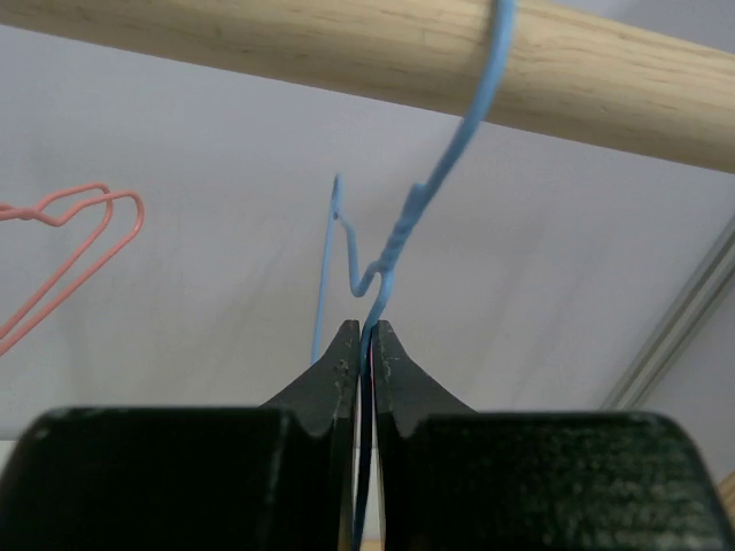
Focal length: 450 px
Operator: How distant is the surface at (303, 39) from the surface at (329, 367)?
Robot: About 6.8 centimetres, straight-line.
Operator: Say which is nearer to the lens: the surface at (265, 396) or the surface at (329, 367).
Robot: The surface at (329, 367) is nearer the lens.
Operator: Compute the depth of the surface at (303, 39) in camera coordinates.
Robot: 8.7 centimetres.
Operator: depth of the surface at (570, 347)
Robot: I'd estimate 62.2 centimetres.
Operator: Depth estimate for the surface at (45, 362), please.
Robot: Its depth is about 51.0 centimetres.
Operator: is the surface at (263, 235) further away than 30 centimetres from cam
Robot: yes
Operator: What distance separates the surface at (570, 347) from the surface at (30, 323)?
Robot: That's roughly 66.2 centimetres.
